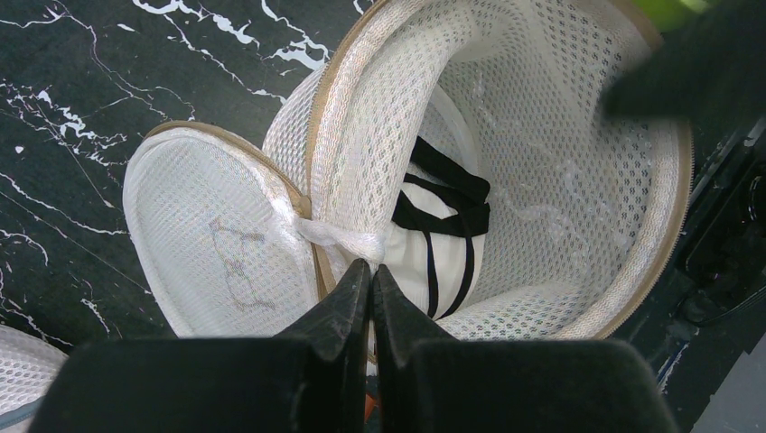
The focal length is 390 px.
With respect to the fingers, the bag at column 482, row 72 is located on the right.
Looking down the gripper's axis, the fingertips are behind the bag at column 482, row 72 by 121 mm.
